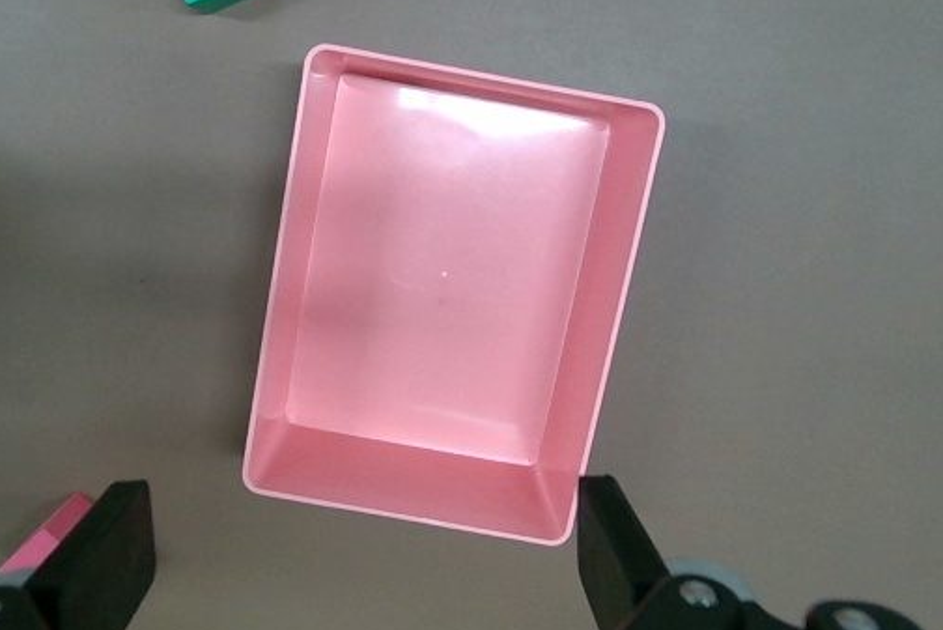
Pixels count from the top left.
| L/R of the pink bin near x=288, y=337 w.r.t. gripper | left |
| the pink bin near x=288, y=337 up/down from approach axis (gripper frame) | down: 3.0 in |
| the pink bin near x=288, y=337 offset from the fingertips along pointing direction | 16.0 in |
